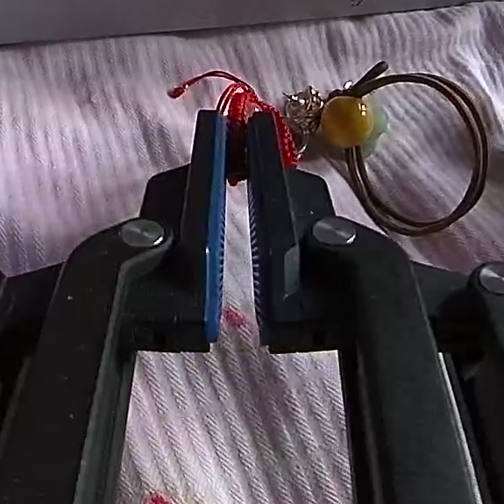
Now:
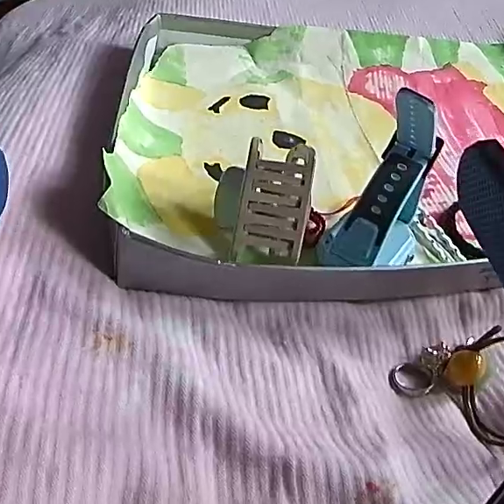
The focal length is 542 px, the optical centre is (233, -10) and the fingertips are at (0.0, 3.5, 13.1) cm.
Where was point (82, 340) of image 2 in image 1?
out of view
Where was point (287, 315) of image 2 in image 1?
[94, 61]
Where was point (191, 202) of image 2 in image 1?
out of view
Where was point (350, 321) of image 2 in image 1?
[181, 62]
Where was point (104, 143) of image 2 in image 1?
out of view
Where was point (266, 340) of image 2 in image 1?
[68, 98]
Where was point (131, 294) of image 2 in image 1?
out of view
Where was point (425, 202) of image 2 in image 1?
out of view
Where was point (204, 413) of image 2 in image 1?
out of view
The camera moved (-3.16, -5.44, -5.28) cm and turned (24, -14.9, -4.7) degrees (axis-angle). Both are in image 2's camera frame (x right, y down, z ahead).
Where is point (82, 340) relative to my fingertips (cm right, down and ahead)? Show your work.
Same point in image 1: out of view, so can't triangulate
Estimated depth ~ 16.8 cm
Right of the camera ~ -5.7 cm
Down from the camera ~ 13.2 cm
Offset = (right, down, depth) - fingertips = (-5.7, 13.2, 16.8) - (0.0, 3.5, 13.1) = (-5.7, 9.7, 3.7) cm
Would the fingertips close on that exact spot? no
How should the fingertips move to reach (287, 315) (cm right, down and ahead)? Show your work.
Same point in image 1: (94, 61)
Lens distortion: too large to triangulate
Estimated depth ~ 21.3 cm
Right of the camera ~ 2.4 cm
Down from the camera ~ 14.8 cm
Offset = (right, down, depth) - fingertips = (2.4, 14.8, 21.3) - (0.0, 3.5, 13.1) = (2.4, 11.3, 8.2) cm
Would the fingertips close on that exact spot? no
